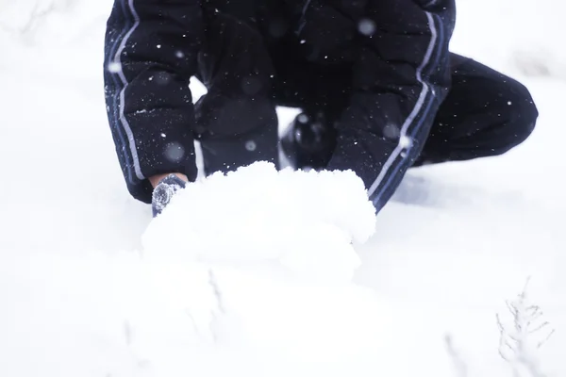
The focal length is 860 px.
the pile of snow span: 0.4 meters
camera-to-pile of snow distance: 1.3 meters
sensor-to-dark trousers distance: 1.8 meters
